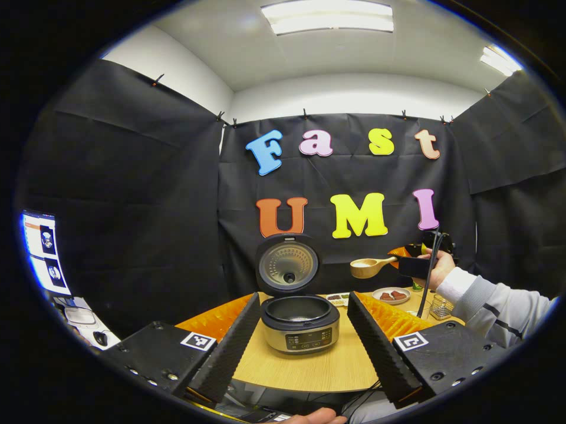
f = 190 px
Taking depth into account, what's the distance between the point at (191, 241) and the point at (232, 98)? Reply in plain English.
Around 78.3 inches.
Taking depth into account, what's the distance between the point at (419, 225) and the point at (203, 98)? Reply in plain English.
Around 87.8 inches.
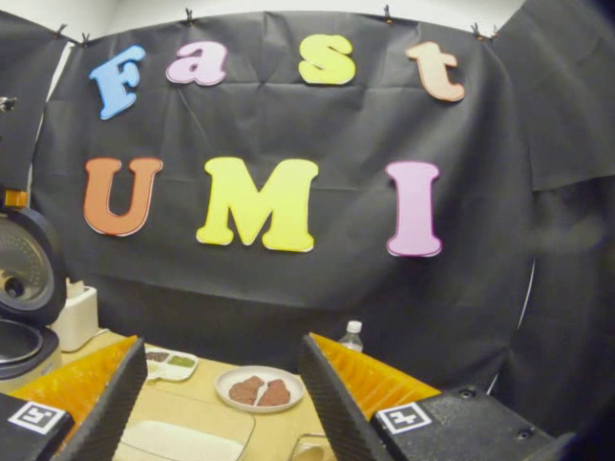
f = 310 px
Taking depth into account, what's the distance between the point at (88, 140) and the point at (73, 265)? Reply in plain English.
Around 20.6 inches.
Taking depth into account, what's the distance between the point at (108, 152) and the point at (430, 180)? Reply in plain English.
Around 40.9 inches.
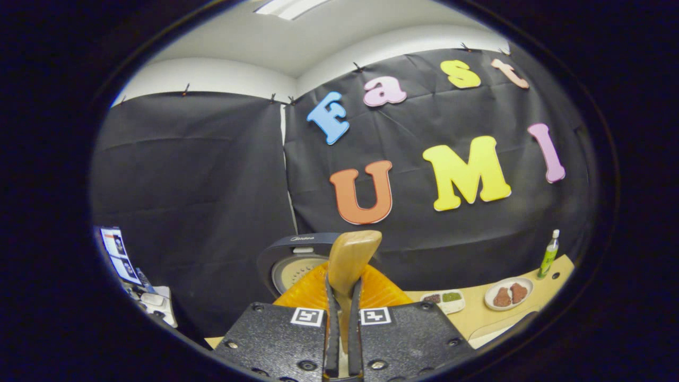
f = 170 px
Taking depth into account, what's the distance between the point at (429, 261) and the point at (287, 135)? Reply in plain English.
Around 42.6 inches.
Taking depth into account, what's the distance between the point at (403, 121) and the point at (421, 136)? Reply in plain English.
Around 4.5 inches.
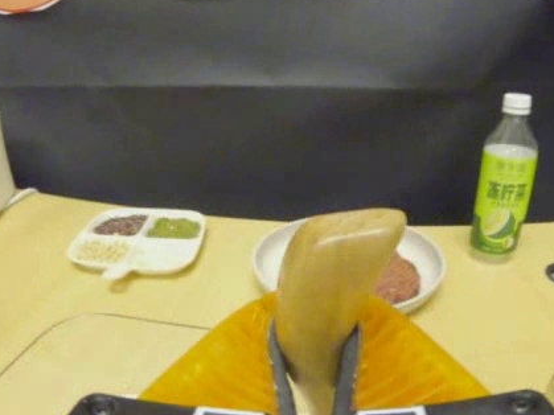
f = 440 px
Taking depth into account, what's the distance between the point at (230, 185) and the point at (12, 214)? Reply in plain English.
Around 13.8 inches.
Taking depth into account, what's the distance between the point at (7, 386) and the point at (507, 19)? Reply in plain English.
Around 30.6 inches.
